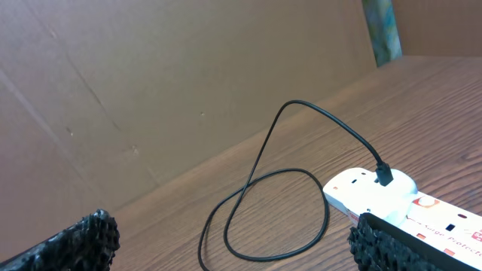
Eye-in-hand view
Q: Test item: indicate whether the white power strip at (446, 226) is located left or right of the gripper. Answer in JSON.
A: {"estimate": "right"}
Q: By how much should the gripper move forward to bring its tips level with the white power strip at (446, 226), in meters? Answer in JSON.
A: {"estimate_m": 0.095}
